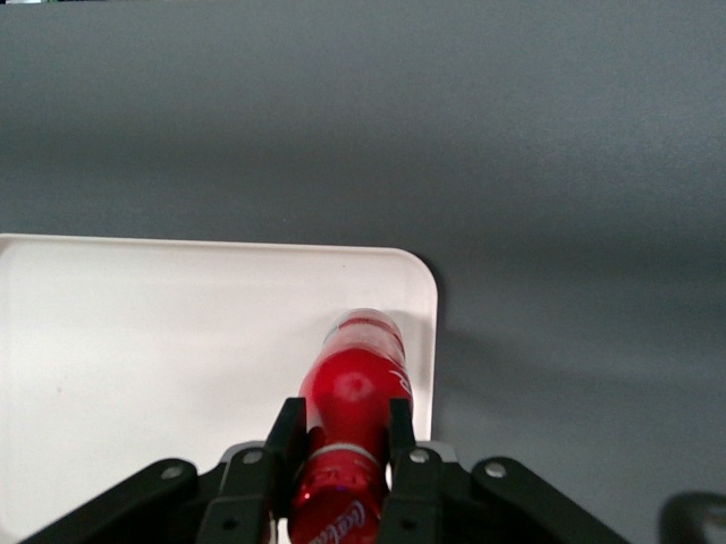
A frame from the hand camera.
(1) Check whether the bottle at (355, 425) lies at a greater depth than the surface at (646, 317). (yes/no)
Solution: no
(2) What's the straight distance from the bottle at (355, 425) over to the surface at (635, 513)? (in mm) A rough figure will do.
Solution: roughly 286 mm
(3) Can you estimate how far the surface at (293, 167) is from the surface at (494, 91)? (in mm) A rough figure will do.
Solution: roughly 156 mm
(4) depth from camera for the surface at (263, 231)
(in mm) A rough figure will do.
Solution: roughly 334 mm
